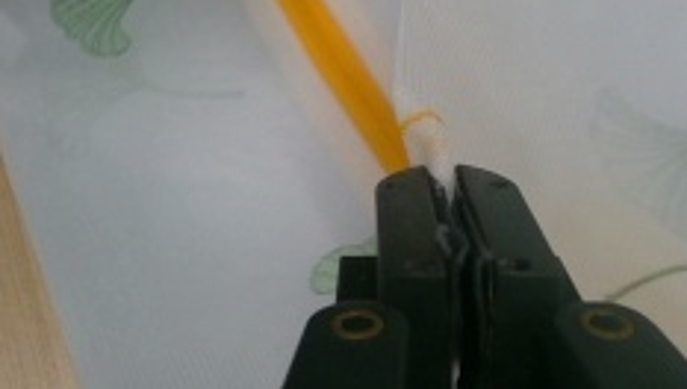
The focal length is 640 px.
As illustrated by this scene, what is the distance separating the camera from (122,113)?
7.22 inches

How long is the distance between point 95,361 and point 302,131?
0.076 m

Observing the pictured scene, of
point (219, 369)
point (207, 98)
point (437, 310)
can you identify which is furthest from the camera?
point (207, 98)

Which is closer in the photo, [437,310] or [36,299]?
[437,310]

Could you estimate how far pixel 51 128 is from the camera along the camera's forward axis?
0.185 meters

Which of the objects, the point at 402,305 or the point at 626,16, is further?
the point at 626,16

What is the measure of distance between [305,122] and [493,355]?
4.18 inches

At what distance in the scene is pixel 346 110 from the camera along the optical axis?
0.173m

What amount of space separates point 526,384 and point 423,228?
26mm

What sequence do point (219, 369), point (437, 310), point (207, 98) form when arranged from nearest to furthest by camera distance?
1. point (437, 310)
2. point (219, 369)
3. point (207, 98)

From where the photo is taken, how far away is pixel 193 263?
163 millimetres

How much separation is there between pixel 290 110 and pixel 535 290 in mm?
110

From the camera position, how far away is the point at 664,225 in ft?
0.484

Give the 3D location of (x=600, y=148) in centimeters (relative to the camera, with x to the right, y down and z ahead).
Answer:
(6.5, -1.2, 15.8)

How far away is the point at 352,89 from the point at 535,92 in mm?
49

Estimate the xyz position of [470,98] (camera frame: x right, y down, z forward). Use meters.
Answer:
(0.034, -0.026, 0.169)

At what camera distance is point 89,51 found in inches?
7.58

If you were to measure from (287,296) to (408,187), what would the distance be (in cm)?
5.7

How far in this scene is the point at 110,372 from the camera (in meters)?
0.156

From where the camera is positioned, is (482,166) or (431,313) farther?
(482,166)

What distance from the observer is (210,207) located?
168 millimetres

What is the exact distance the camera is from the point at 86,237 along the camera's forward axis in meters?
0.171

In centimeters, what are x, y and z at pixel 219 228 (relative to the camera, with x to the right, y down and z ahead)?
(-3.1, 0.9, 16.6)
